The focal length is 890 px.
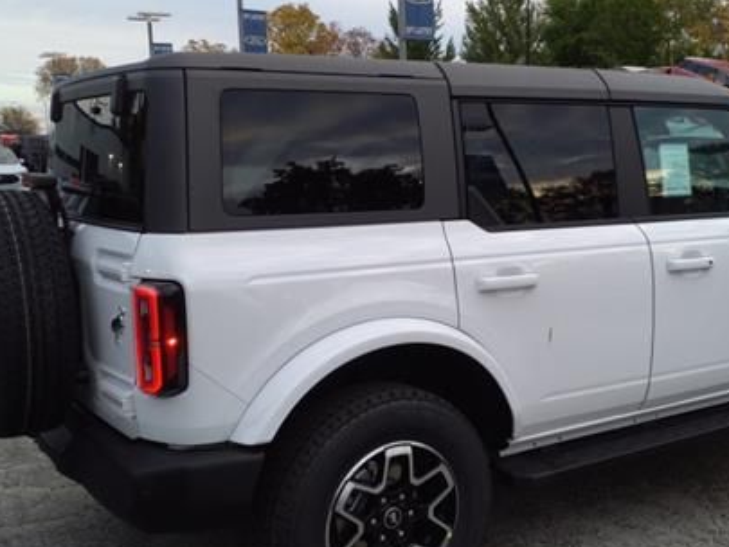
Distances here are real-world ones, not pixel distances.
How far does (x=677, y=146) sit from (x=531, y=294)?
1128 mm

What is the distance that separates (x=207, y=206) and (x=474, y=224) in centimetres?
98

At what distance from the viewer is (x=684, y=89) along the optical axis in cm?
380

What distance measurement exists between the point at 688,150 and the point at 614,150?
465 millimetres

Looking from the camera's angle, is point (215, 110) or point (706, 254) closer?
point (215, 110)

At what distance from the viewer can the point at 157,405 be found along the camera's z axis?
2.70m

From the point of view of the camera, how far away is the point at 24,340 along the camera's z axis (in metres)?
2.92

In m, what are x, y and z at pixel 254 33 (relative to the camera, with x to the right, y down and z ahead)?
(-2.66, -5.87, 21.74)

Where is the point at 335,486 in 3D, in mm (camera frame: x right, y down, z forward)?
(-87, 666, 2796)

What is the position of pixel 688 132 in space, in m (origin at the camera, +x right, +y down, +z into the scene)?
(1.42, -0.62, 3.80)

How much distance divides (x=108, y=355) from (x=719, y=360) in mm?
2485

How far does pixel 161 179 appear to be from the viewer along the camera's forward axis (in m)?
2.68

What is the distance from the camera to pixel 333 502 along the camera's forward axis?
2813mm

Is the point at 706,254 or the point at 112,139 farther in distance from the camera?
the point at 706,254

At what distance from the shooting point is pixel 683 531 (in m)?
3.68

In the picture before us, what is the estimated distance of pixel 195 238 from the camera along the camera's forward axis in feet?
8.70

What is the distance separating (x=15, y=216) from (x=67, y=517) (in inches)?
66.5

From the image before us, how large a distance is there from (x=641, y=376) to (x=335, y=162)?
156 cm

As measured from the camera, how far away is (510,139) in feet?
10.9

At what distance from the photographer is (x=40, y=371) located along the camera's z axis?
9.70 ft
